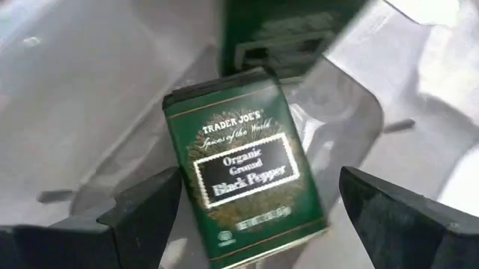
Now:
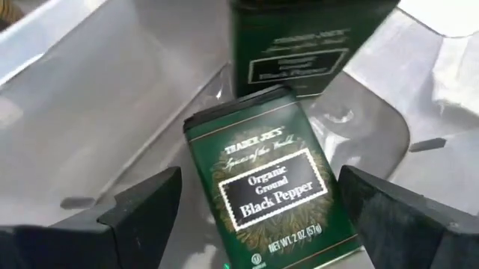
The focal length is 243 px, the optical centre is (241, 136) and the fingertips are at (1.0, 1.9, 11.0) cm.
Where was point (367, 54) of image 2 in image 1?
[350, 43]
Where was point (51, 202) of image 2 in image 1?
[30, 197]
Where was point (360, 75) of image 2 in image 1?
[342, 63]
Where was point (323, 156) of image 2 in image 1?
[299, 141]
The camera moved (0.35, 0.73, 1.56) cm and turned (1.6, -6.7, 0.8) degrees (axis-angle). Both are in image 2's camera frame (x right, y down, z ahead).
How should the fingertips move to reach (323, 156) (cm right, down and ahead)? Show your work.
Match in image 1: (299, 141)
Lens distortion: small
Corrected for the turn = (299, 141) rotated by (-1.6, 6.7, -0.8) degrees = (330, 147)
Parallax in y = 147 − 156 = -9 px, too small to triangulate
Depth ≈ 9.1 cm
Right of the camera = (x − centre x) × depth / focal length = (323 − 241) × 9.1 / 243 = 3.1 cm
Down from the camera = (y − centre y) × depth / focal length = (156 − 136) × 9.1 / 243 = 0.7 cm
Offset = (right, down, depth) − fingertips = (3.1, 0.7, 9.1) − (1.0, 1.9, 11.0) = (2.1, -1.2, -1.9) cm
Between the fingers? maybe
